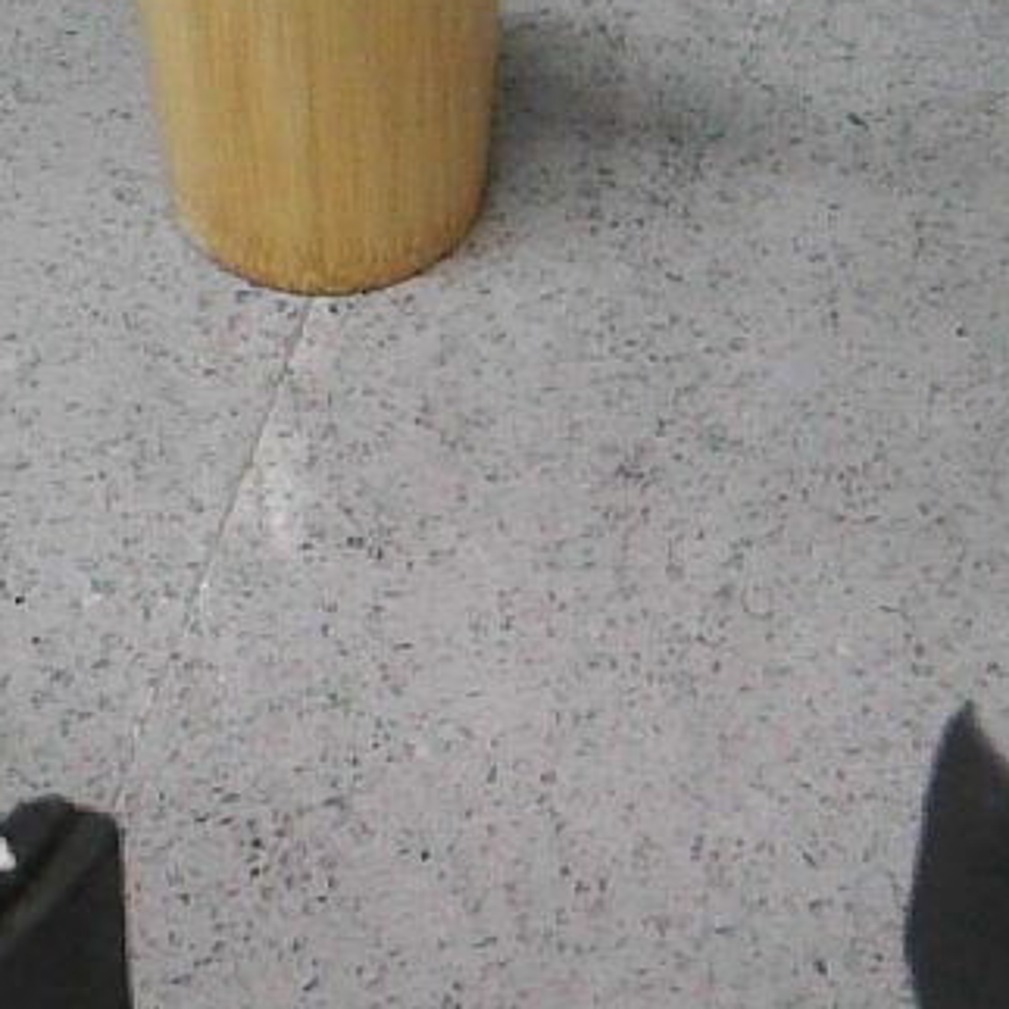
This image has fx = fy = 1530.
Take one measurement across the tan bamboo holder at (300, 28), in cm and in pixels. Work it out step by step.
True size ≈ 7.4 cm
Edges: (145, 28), (495, 28)
Size in the image = 495 - 145 = 350 px
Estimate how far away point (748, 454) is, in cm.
34.9
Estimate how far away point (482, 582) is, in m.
0.33
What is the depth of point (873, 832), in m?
0.30
